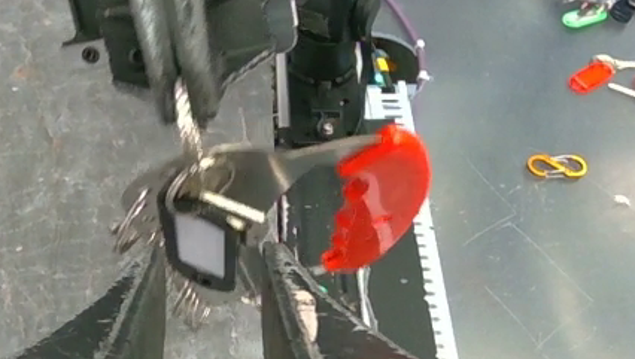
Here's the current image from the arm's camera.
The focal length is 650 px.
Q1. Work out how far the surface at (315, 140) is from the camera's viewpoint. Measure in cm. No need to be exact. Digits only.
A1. 61

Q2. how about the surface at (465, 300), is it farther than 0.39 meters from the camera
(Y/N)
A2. Y

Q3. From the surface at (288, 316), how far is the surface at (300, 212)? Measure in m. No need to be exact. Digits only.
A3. 0.47

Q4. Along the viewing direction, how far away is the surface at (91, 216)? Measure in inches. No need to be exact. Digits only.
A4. 22

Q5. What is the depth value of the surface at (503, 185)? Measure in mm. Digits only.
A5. 601

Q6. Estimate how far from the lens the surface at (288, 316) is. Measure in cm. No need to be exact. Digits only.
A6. 10

